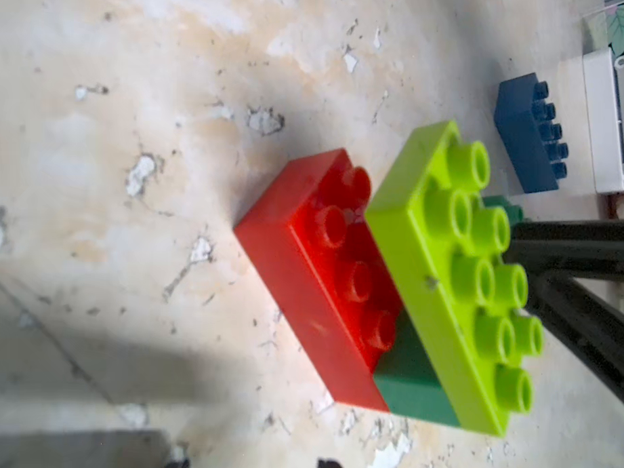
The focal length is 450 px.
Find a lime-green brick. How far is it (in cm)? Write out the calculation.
Location: (440, 236)
Opposite edges: (410, 135), (504, 431)
Size in pixels = √((504 − 410)² + (431 − 135)²) = 311 px
Real size ≈ 6.4 cm
Distance = focal length × real size / size in pixels = 450 × 6.4 / 311 = 9.3 cm
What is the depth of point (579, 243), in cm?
13.5
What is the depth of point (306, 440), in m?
0.127
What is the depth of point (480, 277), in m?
0.092
